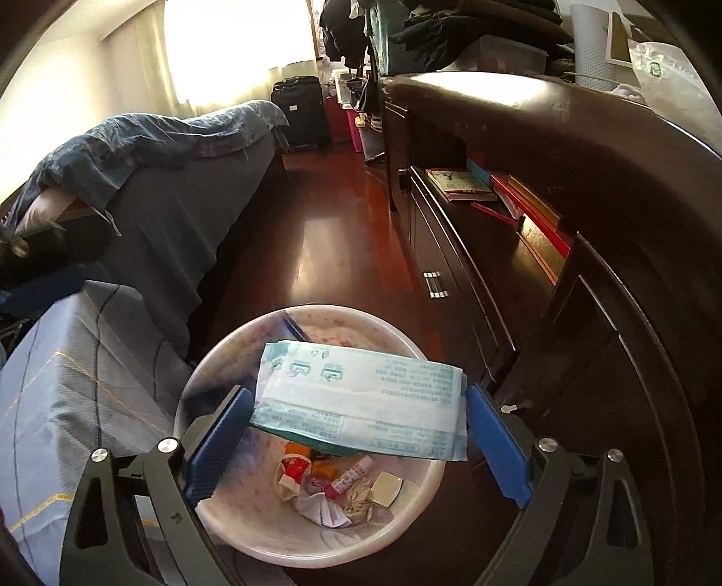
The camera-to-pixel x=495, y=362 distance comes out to 31.8 cm.
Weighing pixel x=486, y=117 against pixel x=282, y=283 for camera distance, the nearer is pixel x=486, y=117.
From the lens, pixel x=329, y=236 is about 116.6 cm away.
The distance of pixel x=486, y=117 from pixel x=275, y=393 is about 31.3 cm.
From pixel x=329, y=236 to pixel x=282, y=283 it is 32.2 cm.
